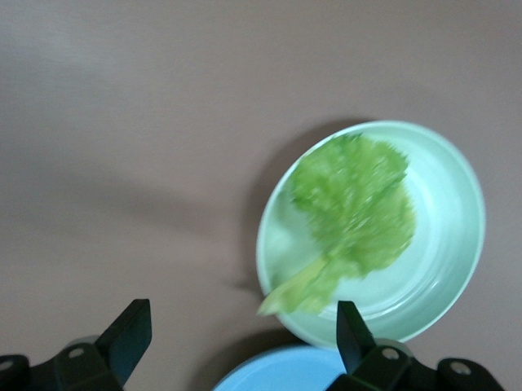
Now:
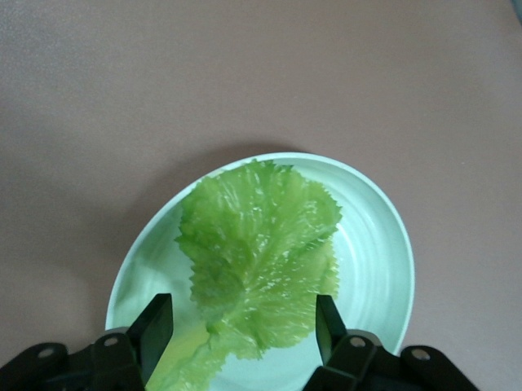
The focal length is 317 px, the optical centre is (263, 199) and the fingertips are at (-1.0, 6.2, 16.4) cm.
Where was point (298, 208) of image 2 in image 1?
[371, 164]
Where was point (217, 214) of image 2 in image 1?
[314, 181]
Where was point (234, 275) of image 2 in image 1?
[335, 220]
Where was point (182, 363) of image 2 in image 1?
[311, 283]
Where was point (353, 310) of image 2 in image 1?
[433, 236]
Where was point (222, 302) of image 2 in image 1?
[330, 238]
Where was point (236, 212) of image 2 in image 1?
[326, 176]
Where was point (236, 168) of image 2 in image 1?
[322, 145]
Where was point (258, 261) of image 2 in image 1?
[349, 209]
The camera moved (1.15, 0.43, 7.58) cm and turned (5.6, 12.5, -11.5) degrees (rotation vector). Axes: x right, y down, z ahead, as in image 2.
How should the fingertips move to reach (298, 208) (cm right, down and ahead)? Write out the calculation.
Same point in image 1: (371, 164)
Lens distortion: small
Without the rotation = (371, 164) rotated by (-5.6, -12.5, 11.5) degrees = (300, 210)
Shift in x = 300 - 298 = 2 px, too small to triangulate
Depth: about 18.2 cm
Right of the camera = (x - centre x) * depth / focal length = (298 - 263) * 18.2 / 317 = 2.0 cm
Down from the camera = (y - centre y) * depth / focal length = (208 - 199) * 18.2 / 317 = 0.5 cm
Offset = (right, down, depth) - fingertips = (2.0, 0.5, 18.2) - (-1.0, 6.2, 16.4) = (3.0, -5.7, 1.8) cm
Between the fingers? no
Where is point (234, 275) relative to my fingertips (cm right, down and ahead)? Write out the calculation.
Same point in image 1: (335, 220)
Lens distortion: small
Without the rotation = (335, 220) rotated by (-5.6, -12.5, 11.5) degrees = (257, 257)
Shift in x = 257 - 234 = 23 px
Pixels from centre = 257 - 263 = -6 px
Depth = (focal length * move right - pixels from centre * move ahead) / shift = (317 * 1.15 - (-6) * 7.58) / 23 = (364.55 - (-45.48)) / 23 = 410.03 / 23 = 17.8 cm
Right of the camera = (x - centre x) * depth / focal length = (234 - 263) * 17.8 / 317 = -1.6 cm
Down from the camera = (y - centre y) * depth / focal length = (275 - 199) * 17.8 / 317 = 4.3 cm
Offset = (right, down, depth) - fingertips = (-1.6, 4.3, 17.8) - (-1.0, 6.2, 16.4) = (-0.6, -1.9, 1.4) cm
Between the fingers? no
